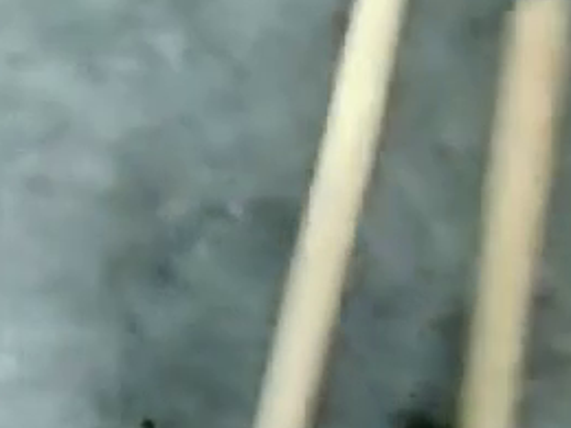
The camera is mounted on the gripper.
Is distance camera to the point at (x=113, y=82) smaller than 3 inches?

No

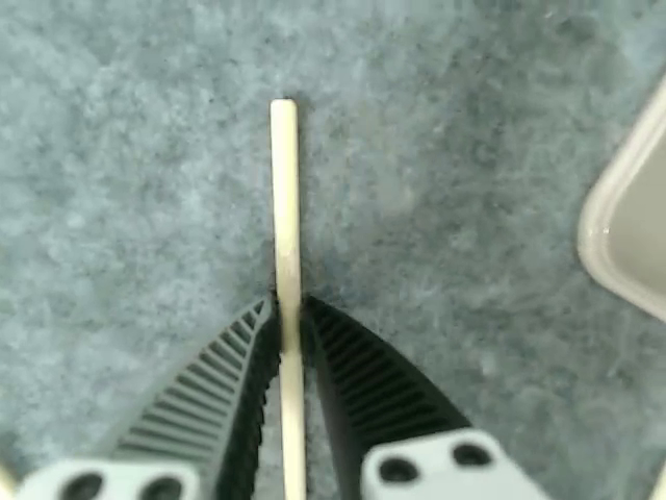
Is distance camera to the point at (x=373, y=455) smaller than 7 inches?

Yes

